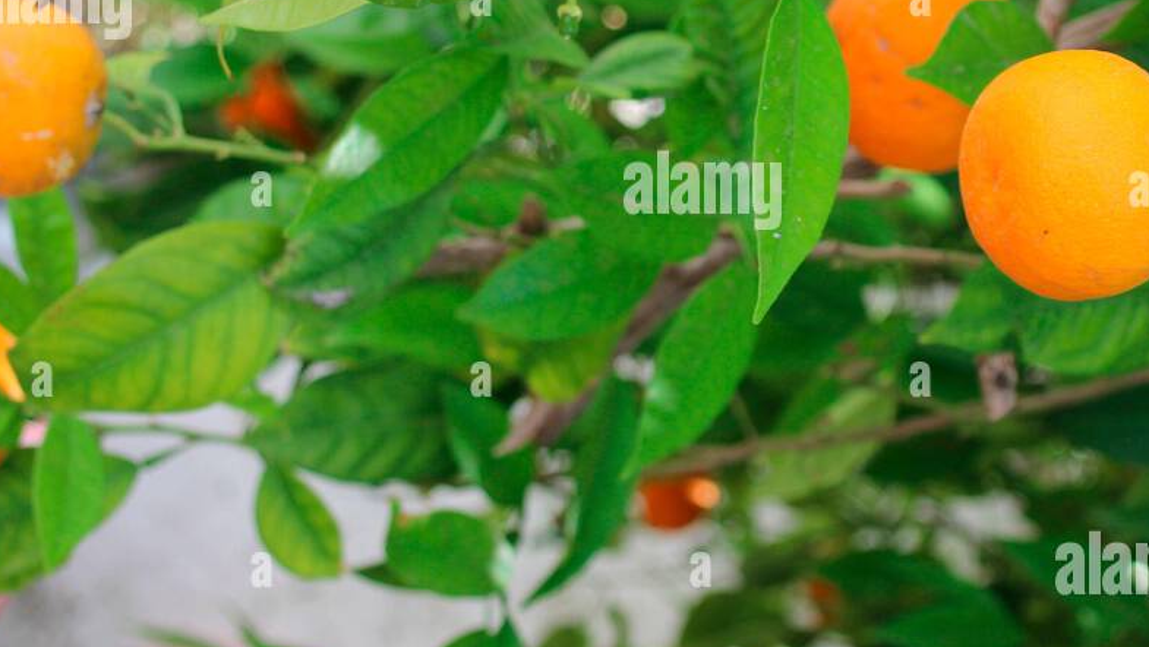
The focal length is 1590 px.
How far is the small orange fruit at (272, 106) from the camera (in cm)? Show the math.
Edge pixels: (217, 114), (307, 114)
Real size ≈ 5.2 cm
Size in pixels = 307 - 217 = 90 px
Depth = focal length * real size / size in pixels = 1590 * 5.2 / 90 = 91.9 cm
